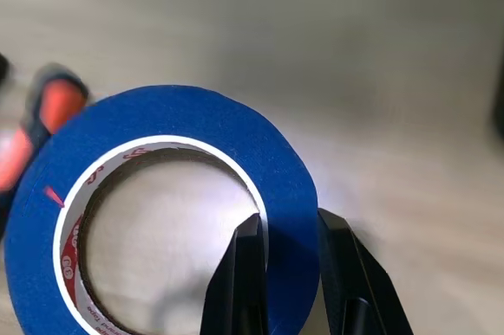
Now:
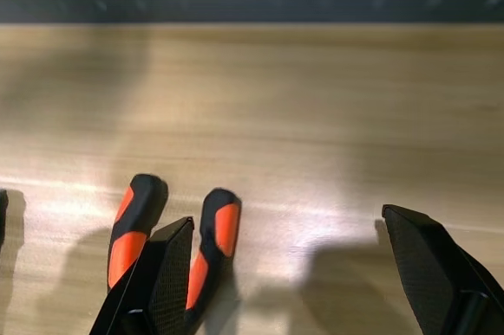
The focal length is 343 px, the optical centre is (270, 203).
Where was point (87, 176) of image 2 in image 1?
out of view
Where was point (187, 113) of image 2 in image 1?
out of view
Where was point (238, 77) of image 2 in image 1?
out of view
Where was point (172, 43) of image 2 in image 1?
out of view
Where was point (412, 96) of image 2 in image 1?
out of view
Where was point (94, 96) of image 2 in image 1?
out of view
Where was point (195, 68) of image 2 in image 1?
out of view
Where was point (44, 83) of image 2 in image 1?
out of view
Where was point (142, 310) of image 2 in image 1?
on the gripper
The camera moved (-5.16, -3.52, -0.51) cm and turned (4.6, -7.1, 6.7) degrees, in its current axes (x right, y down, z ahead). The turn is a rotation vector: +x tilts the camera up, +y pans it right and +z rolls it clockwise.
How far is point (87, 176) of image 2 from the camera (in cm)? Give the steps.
Match in image 1: out of view, so can't triangulate
Depth ≈ 18.1 cm
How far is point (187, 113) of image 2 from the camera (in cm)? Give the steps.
Match in image 1: out of view, so can't triangulate
Depth ≈ 17.8 cm
